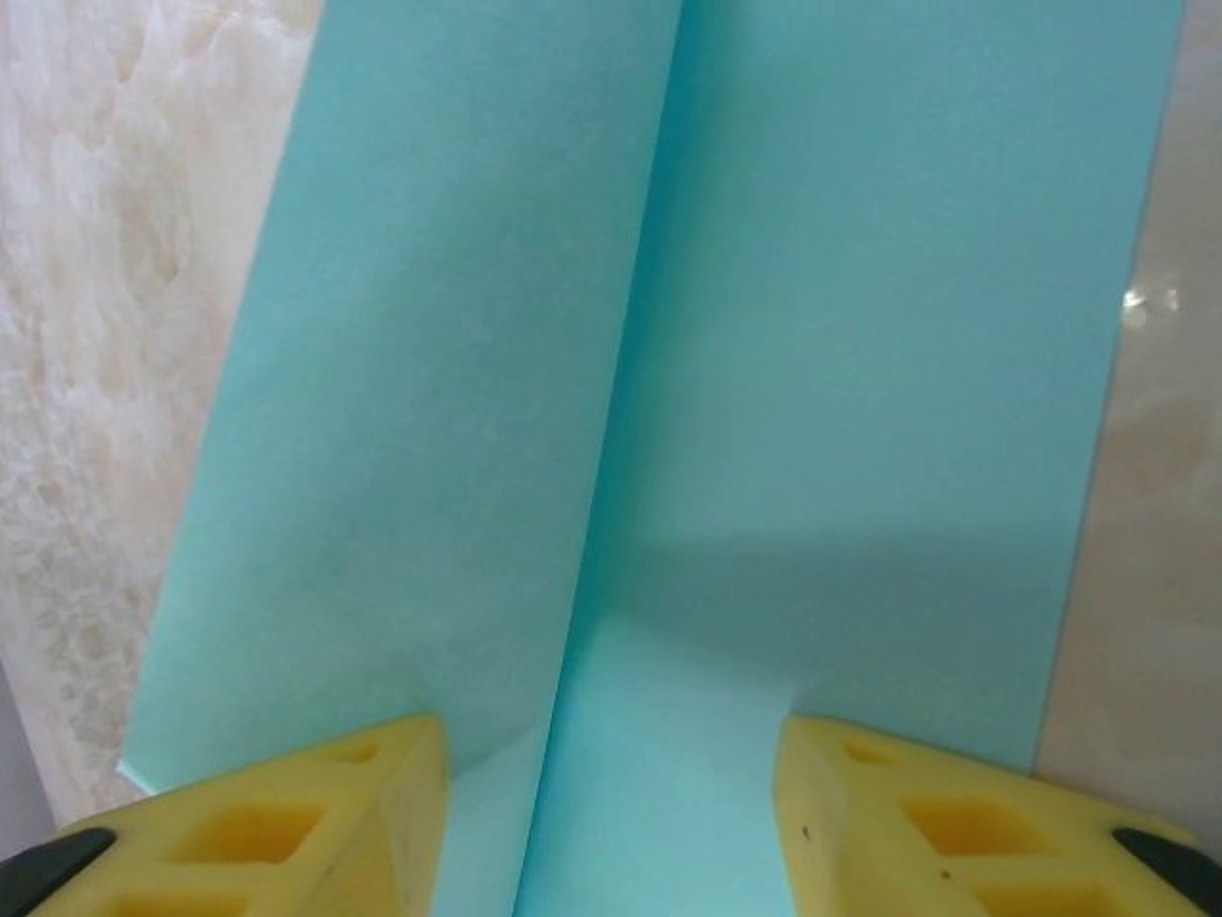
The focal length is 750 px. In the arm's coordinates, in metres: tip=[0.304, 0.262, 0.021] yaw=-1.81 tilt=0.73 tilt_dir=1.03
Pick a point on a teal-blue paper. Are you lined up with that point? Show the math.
Teal-blue paper: pixel (898, 191)
Where the gripper would land if lowered straight down: (680, 704)
Offset right in the image ≈ 0.024 m
Offset up in the image ≈ 0.066 m
Image right, in the arm's axes = (cos(yaw), sin(yaw)) = (cos(-1.81), sin(-1.81)) = (-0.237, -0.972)
Image up, in the arm's axes = (-sin(yaw), cos(yaw)) = (0.972, -0.237)
Move = offset right × image right + offset up × image up = 0.024 × (-0.237, -0.972) + 0.066 × (0.972, -0.237) = (0.058, -0.039) m
Goal = tip + move = (0.304, 0.262) + (0.058, -0.039) = (0.362, 0.223) m
Length of the move = √(0.058² + (-0.039)²) = 0.070 m
Lined up (within 0.02 m)? 0.070 ≥ 0.02, so no
